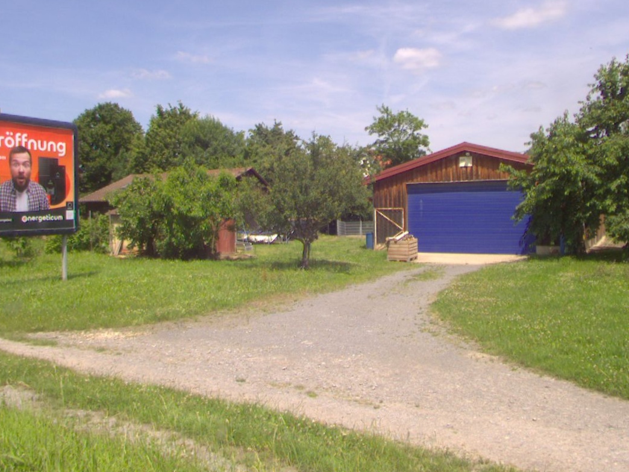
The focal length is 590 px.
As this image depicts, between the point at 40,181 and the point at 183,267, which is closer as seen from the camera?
the point at 40,181

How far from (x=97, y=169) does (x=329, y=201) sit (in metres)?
43.6

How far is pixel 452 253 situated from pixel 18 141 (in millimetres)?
19692

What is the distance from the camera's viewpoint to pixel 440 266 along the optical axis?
23.7 metres

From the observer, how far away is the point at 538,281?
15029mm

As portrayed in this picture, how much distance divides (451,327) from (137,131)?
60.2 meters

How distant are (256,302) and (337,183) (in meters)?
6.48

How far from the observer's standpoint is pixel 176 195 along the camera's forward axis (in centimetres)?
2086

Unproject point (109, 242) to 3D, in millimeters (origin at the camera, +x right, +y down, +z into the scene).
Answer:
(-9598, 282, 27570)

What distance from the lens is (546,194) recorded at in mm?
20421

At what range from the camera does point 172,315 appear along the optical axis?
11.5 metres

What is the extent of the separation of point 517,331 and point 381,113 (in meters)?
54.6

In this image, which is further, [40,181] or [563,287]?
[40,181]

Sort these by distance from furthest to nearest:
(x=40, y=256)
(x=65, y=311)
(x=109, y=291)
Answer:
(x=40, y=256) → (x=109, y=291) → (x=65, y=311)

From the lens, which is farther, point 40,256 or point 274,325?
point 40,256

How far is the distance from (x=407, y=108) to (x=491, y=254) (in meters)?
37.0

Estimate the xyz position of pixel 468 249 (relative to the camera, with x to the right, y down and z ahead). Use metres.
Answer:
(7.18, 0.60, 27.73)

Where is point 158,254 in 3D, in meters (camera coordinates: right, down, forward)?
(-6.45, 0.72, 24.50)

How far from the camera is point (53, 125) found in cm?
1508

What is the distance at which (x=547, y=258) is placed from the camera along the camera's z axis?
2238 cm

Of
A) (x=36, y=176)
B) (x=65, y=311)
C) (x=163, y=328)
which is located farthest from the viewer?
(x=36, y=176)

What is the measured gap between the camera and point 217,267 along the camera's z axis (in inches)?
766

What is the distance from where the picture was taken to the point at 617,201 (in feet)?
63.9
